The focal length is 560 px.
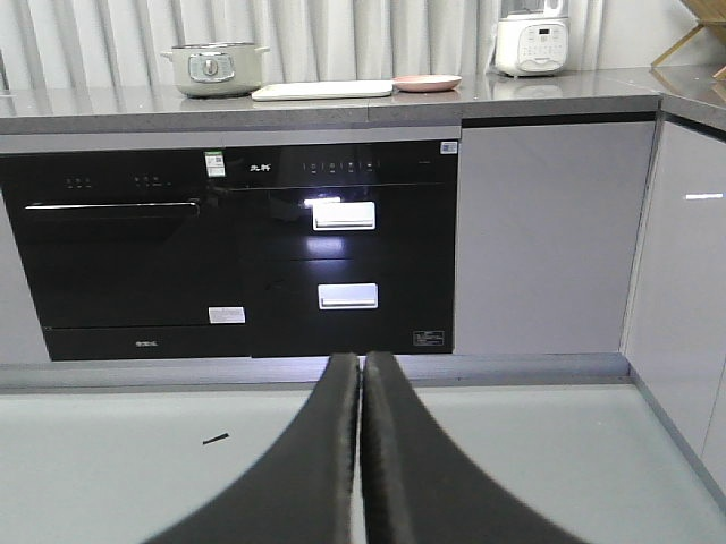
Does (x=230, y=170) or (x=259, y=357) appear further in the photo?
(x=259, y=357)

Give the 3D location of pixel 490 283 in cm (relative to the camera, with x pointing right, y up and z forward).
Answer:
(34.6, -8.0, 153.5)

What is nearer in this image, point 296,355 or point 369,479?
point 369,479

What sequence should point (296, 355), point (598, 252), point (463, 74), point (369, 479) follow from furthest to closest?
point (463, 74) → point (296, 355) → point (598, 252) → point (369, 479)

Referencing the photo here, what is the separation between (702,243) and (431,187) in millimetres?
604

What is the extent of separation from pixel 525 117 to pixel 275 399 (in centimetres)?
103.0

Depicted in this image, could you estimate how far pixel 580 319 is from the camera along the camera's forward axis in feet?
5.163

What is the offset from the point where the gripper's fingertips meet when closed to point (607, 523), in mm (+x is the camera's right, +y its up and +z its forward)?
(502, -524, 1050)

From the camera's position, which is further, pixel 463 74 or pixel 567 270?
pixel 463 74

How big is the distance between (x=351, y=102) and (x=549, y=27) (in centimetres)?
68.4

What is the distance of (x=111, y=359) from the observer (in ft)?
5.436

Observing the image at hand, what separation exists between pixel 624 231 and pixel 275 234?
0.909 metres

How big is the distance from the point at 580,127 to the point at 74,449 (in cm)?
151.2

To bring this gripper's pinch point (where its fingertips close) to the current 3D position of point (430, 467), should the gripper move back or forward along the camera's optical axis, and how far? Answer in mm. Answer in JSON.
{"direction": "back", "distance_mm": 45}

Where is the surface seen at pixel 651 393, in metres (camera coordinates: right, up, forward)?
(0.734, -0.356, 1.448)

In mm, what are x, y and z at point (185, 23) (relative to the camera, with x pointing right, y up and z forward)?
(-592, 771, 1879)

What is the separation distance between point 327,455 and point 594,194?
1480 millimetres

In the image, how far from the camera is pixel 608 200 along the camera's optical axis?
4.686 ft

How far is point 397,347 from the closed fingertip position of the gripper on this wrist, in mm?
1529

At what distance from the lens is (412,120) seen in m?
1.358

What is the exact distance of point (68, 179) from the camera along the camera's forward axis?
1.437m

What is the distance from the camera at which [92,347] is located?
163.7cm

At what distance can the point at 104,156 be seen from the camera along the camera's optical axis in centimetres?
141.5

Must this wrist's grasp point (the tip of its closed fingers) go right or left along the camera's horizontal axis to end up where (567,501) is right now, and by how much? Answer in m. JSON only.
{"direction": "right", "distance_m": 0.441}

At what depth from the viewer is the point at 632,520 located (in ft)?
3.832

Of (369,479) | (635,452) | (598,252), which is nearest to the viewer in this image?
(369,479)

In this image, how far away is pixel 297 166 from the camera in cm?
141.6
